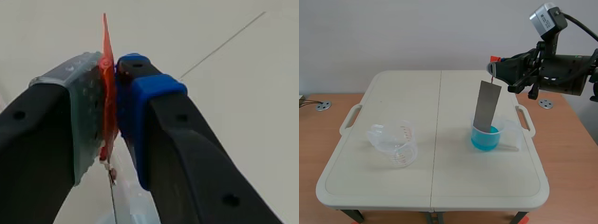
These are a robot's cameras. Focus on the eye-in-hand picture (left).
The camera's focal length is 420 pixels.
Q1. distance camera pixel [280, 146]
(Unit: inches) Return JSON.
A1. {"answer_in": 13.4}

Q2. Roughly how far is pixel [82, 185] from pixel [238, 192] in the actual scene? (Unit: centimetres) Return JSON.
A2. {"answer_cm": 28.6}

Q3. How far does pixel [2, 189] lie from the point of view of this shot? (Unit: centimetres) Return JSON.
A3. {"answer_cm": 7.9}

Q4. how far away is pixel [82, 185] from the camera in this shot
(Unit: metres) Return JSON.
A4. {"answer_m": 0.344}

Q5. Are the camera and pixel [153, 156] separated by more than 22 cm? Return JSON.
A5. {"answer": false}

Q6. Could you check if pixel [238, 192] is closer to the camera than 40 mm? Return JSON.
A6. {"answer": false}

